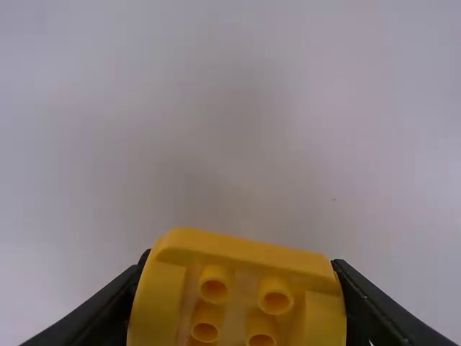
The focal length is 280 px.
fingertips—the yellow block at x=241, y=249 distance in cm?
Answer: 1.9
